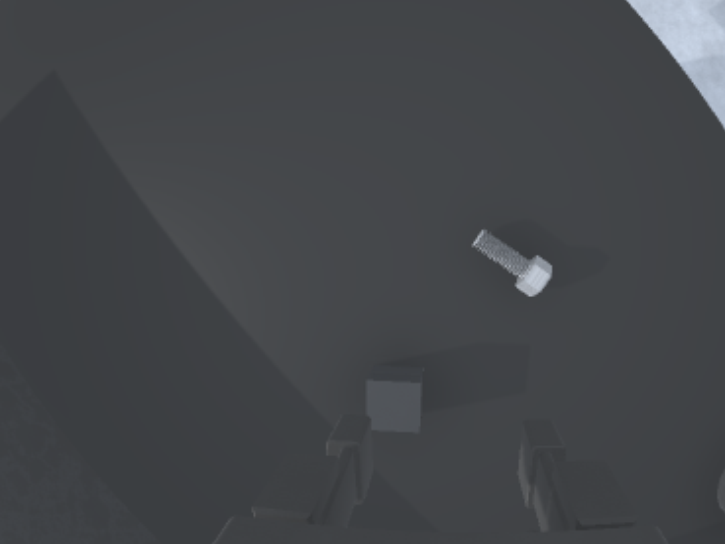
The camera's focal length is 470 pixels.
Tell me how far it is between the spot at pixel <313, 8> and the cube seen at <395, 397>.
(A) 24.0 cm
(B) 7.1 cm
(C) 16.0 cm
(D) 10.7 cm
(A) 24.0 cm
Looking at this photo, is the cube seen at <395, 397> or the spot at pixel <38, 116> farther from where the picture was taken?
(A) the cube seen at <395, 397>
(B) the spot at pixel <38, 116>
(B) the spot at pixel <38, 116>
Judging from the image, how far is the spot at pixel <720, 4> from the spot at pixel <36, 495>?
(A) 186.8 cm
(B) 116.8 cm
(A) 186.8 cm
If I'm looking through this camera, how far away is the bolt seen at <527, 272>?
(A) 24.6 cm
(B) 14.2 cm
(A) 24.6 cm
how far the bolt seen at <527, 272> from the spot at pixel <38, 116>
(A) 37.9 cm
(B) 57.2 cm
(A) 37.9 cm
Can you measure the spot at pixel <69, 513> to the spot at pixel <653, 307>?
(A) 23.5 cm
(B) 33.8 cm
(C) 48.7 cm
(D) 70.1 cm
(D) 70.1 cm
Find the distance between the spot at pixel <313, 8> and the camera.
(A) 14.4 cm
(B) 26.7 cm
(B) 26.7 cm
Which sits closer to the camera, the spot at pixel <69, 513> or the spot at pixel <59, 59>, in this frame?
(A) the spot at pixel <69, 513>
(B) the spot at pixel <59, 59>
(B) the spot at pixel <59, 59>
